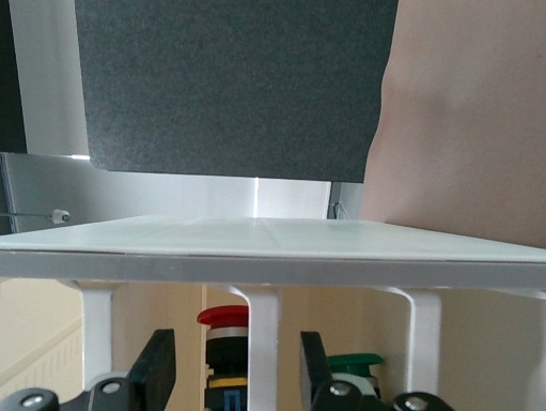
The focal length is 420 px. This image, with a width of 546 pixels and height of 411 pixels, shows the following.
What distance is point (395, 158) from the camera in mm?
489

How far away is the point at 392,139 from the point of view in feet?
1.64

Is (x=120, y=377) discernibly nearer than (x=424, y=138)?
Yes

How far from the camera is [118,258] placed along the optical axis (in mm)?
156

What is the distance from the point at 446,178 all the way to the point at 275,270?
25.5cm

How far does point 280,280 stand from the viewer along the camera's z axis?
159 millimetres

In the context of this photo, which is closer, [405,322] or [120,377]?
[120,377]

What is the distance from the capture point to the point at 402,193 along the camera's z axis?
0.46 metres

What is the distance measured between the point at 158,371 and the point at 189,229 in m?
0.14

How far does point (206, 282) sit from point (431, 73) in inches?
13.45

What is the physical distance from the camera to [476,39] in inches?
12.74

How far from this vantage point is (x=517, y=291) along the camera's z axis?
0.583 feet

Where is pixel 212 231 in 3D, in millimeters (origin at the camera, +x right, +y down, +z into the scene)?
(-38, 16, 257)

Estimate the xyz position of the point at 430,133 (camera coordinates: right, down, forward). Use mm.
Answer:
(149, -69, 398)

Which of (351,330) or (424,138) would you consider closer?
(351,330)

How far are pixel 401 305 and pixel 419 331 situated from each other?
17mm

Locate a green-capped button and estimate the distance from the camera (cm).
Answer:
(353, 361), 22.4 cm

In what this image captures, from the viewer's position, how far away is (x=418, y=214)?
16.25 inches
